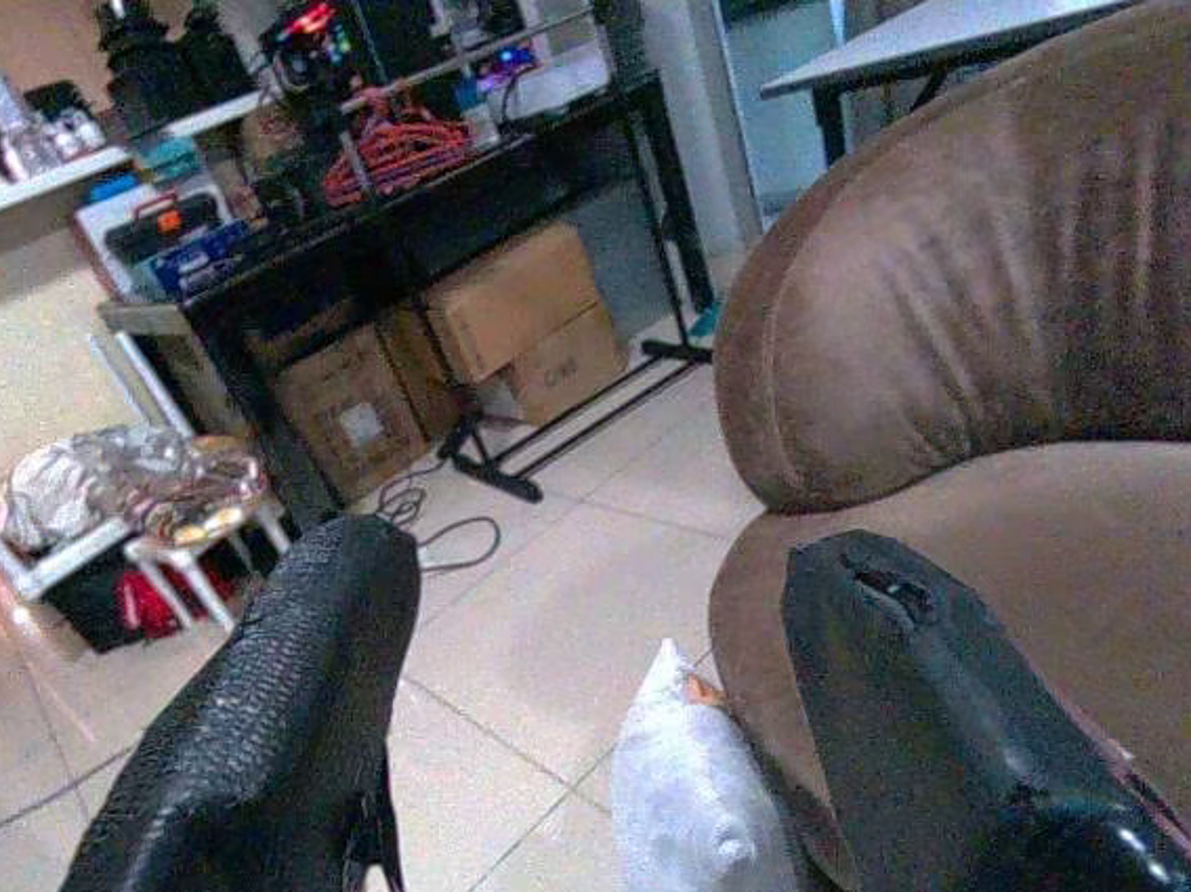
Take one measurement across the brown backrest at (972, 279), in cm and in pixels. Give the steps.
Physical size ~ 35.6 cm
Edge pixels: (939, 102), (1005, 448)
Size in pixels = sqrt((1005 - 939)**2 + (448 - 102)**2) = 352 px
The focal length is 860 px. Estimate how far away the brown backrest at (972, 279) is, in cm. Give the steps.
Depth = focal length * physical size / size in pixels = 860 * 35.6 / 352 = 87.0 cm
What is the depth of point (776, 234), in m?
0.886
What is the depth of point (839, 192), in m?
0.859
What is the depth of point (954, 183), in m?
0.825
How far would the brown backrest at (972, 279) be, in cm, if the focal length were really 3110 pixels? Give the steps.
Depth = focal length * physical size / size in pixels = 3110 * 35.6 / 352 = 314.5 cm
